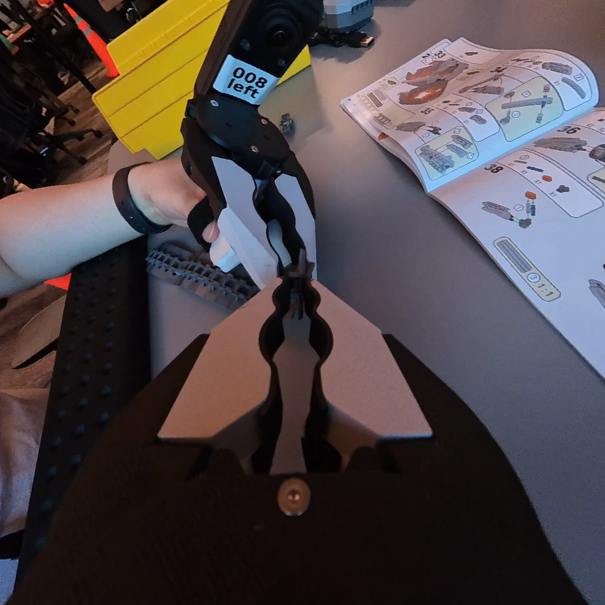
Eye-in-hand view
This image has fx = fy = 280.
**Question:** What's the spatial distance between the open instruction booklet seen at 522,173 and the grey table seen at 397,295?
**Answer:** 11.9 centimeters.

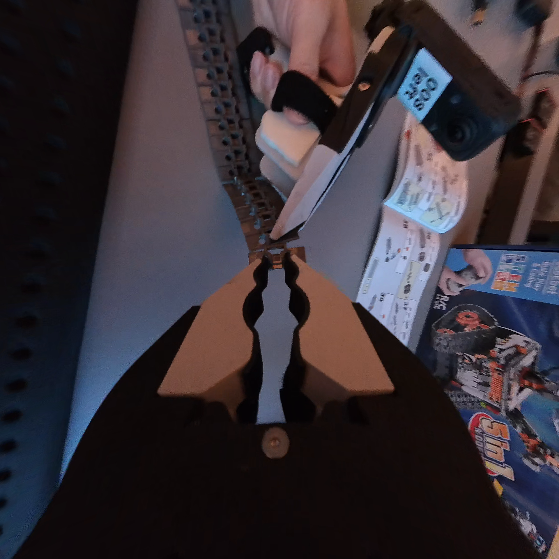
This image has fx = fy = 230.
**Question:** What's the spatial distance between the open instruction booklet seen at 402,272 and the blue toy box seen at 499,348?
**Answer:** 14.0 centimeters.

